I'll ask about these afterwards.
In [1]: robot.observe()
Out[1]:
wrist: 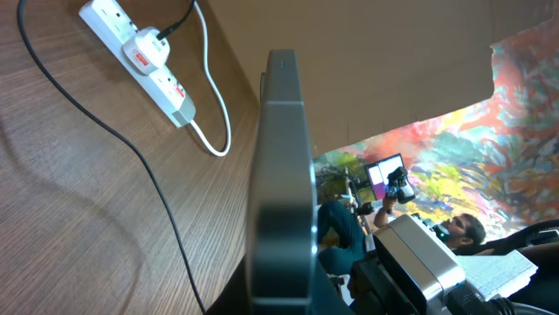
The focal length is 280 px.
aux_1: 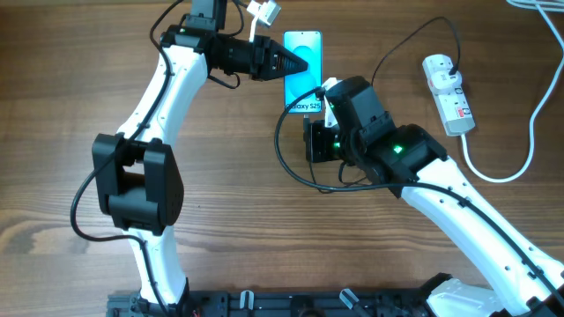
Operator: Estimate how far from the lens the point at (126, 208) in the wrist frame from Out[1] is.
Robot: approximately 339 millimeters
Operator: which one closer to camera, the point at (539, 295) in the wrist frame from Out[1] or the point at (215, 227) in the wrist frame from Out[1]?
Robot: the point at (539, 295) in the wrist frame from Out[1]
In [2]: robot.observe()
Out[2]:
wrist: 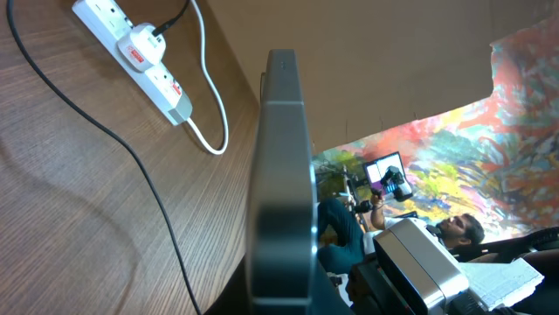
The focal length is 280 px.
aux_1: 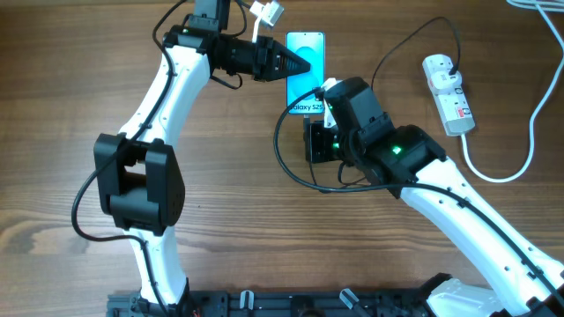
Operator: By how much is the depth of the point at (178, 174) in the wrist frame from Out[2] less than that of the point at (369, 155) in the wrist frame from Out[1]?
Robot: 2292 millimeters
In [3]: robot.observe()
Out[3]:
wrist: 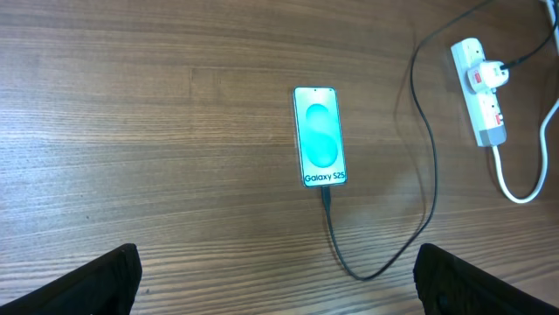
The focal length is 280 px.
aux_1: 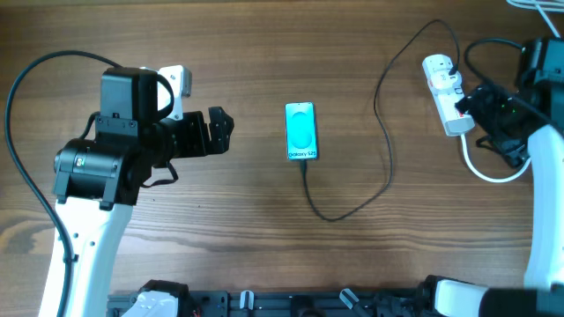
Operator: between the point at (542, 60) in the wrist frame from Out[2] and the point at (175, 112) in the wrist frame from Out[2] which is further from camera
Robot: the point at (542, 60) in the wrist frame from Out[2]
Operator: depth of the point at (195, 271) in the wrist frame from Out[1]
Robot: approximately 417 millimeters
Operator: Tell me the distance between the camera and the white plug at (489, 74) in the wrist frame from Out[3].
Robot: approximately 489 millimeters
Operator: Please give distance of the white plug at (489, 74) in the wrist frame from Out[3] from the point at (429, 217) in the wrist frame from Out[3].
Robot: approximately 271 millimeters
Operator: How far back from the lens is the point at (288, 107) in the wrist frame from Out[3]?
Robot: approximately 411 millimeters
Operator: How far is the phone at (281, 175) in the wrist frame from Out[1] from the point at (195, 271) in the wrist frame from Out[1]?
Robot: approximately 414 millimeters
